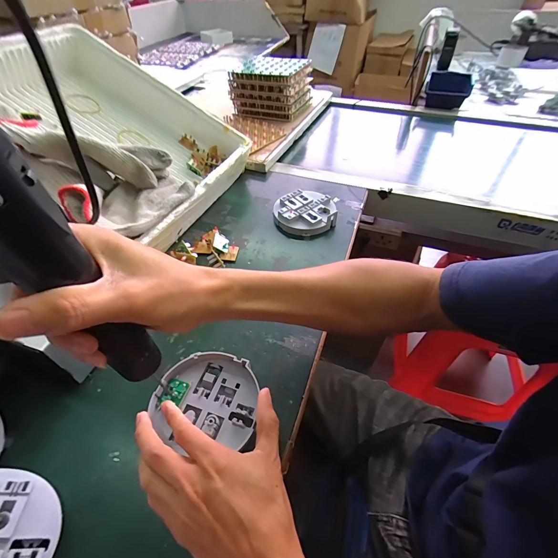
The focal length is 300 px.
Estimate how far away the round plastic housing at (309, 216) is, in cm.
51.4
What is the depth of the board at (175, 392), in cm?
30.8
